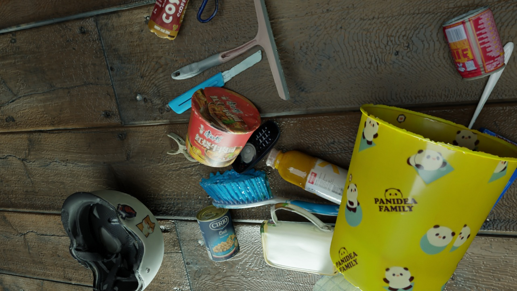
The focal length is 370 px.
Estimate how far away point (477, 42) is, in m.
0.528
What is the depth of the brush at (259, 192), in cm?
77.1
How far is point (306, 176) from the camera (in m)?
0.690
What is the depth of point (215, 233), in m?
0.810
